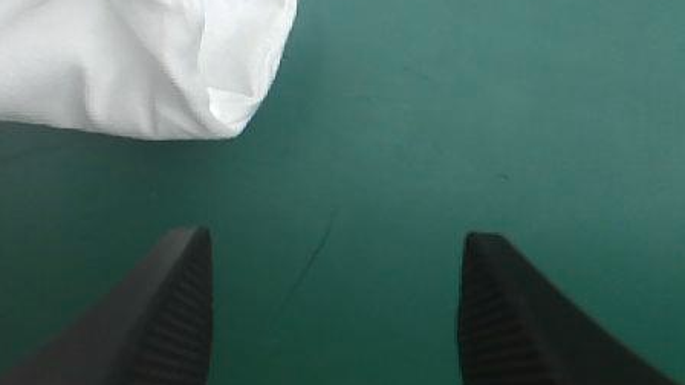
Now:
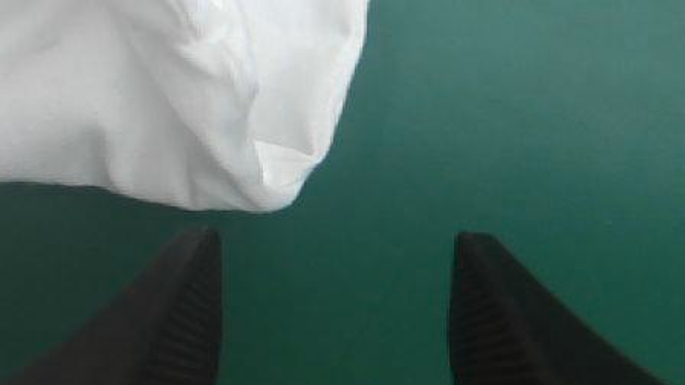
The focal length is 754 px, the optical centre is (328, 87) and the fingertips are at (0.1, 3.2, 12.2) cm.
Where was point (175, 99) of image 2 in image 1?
[140, 30]
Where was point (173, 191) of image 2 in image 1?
[138, 122]
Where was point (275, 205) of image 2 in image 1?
[224, 134]
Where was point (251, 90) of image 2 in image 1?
[200, 21]
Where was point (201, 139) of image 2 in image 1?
[160, 63]
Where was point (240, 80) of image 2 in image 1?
[191, 10]
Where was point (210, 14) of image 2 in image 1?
out of view
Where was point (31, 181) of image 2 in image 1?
[20, 117]
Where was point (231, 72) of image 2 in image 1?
[183, 3]
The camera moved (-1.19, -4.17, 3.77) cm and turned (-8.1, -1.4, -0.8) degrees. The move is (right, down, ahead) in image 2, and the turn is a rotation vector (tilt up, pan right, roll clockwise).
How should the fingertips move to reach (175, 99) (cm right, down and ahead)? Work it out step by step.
In image 1: (140, 30)
Lens distortion: small
Corrected for the turn = (140, 30) rotated by (8.1, 1.4, 0.8) degrees = (157, -81)
Shift in y = -81 - 99 = -180 px
Pixels from centre = -81 - 87 = -168 px
Depth = (focal length · move down - pixels from centre · move ahead) / shift = (754 · (-4.17) - (-168) · 3.77) / (-180) = (-3144.18 - (-633.36)) / (-180) = -2510.82 / (-180) = 13.9 cm
Right of the camera = (x - centre x) · depth / focal length = (175 - 328) · 13.9 / 754 = -2.8 cm
Down from the camera = (y - centre y) · depth / focal length = (99 - 87) · 13.9 / 754 = 0.2 cm
Offset = (right, down, depth) - fingertips = (-2.8, 0.2, 13.9) - (0.1, 3.2, 12.2) = (-2.9, -3.0, 1.7) cm
Between the fingers? no
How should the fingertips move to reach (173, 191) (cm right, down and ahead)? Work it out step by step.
In image 1: (138, 122)
Lens distortion: small
Corrected for the turn = (138, 122) rotated by (8.1, 1.4, 0.8) degrees = (157, 13)
Shift in y = 13 - 191 = -178 px
Pixels from centre = 13 - 87 = -74 px
Depth = (focal length · move down - pixels from centre · move ahead) / shift = (754 · (-4.17) - (-74) · 3.77) / (-178) = (-3144.18 - (-278.98)) / (-178) = -2865.2 / (-178) = 16.1 cm
Right of the camera = (x - centre x) · depth / focal length = (173 - 328) · 16.1 / 754 = -3.3 cm
Down from the camera = (y - centre y) · depth / focal length = (191 - 87) · 16.1 / 754 = 2.2 cm
Offset = (right, down, depth) - fingertips = (-3.3, 2.2, 16.1) - (0.1, 3.2, 12.2) = (-3.4, -1.0, 3.9) cm
Between the fingers? no
